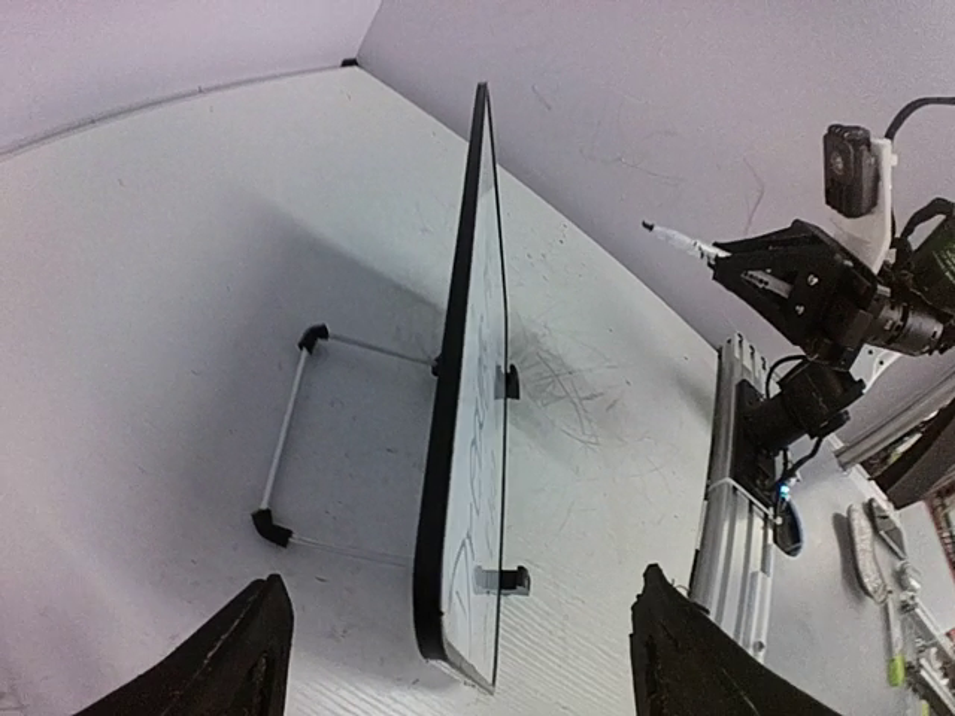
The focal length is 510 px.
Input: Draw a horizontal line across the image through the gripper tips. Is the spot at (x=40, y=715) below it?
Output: Yep
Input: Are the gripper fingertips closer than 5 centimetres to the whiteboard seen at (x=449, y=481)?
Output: Yep
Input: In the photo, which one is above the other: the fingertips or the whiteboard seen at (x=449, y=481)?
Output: The whiteboard seen at (x=449, y=481)
